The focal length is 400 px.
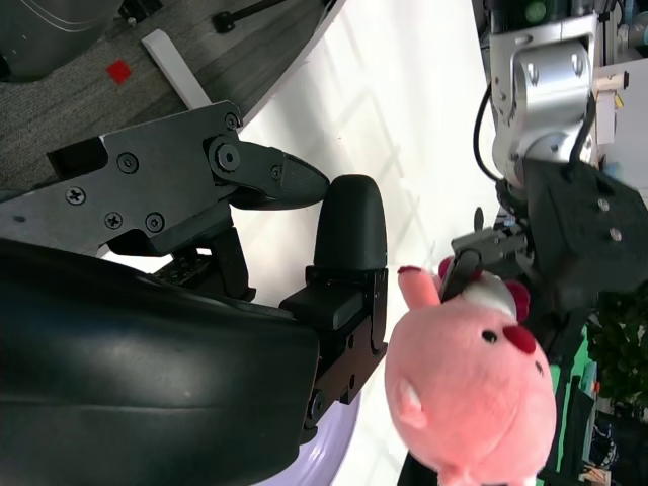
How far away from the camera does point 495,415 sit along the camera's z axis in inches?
8.04

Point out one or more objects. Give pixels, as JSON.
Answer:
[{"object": "doll", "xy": [471, 390]}]

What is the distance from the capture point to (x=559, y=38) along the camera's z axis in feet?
0.805

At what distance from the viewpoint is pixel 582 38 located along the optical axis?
24.4 cm
